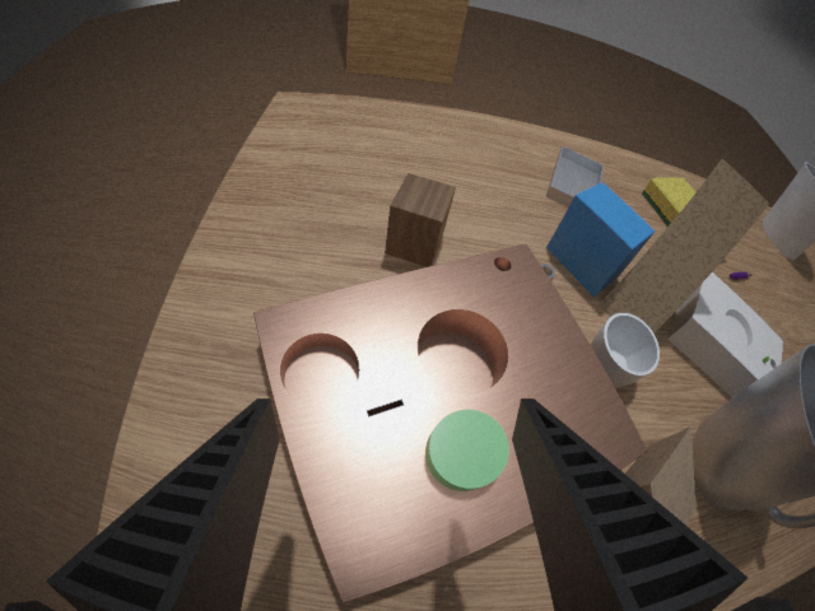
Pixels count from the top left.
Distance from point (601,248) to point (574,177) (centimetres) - 14.6 cm
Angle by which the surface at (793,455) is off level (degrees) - 89 degrees
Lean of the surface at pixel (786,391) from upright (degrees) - 0 degrees
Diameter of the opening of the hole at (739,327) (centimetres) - 3.7 cm
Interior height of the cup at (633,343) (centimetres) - 3.2 cm
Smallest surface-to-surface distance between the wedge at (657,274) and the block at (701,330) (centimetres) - 0.7 cm
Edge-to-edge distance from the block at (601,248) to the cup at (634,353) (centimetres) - 3.5 cm
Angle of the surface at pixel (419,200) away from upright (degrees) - 90 degrees
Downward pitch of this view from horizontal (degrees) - 57 degrees
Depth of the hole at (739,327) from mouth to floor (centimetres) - 0.7 cm
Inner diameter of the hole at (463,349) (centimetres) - 5.3 cm
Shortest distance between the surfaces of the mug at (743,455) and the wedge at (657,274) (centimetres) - 7.9 cm
